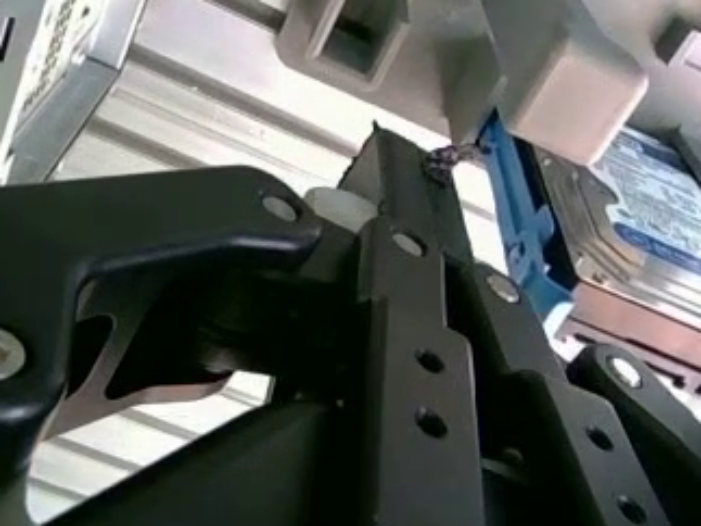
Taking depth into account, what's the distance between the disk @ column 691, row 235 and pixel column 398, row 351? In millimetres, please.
226
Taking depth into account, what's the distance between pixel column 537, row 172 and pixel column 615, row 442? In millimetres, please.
198
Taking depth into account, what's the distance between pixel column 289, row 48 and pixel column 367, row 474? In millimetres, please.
300
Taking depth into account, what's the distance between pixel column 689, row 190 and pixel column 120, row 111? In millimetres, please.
238
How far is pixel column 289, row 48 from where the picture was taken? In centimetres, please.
35.3
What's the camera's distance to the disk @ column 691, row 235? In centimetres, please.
28.9
